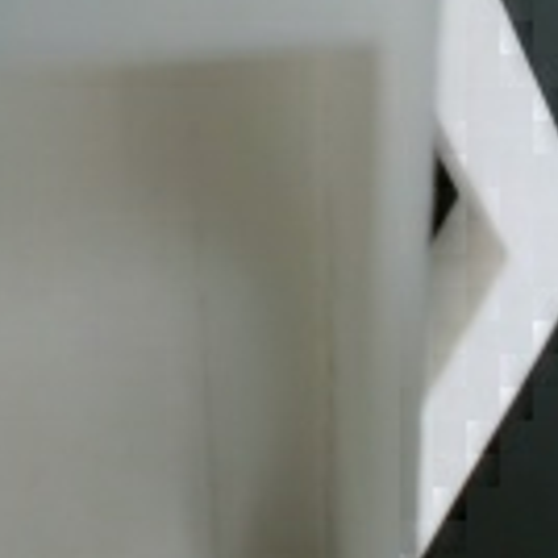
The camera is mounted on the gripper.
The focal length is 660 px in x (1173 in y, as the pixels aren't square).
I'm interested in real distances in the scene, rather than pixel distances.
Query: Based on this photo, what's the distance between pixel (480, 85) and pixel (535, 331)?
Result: About 4.4 centimetres, straight-line.
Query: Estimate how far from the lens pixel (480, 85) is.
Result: 15.8 centimetres or so.
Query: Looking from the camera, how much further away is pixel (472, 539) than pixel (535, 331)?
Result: Just about 4.1 centimetres.
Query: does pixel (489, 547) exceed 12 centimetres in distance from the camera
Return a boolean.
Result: True
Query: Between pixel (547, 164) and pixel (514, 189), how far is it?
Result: Roughly 0.9 centimetres.
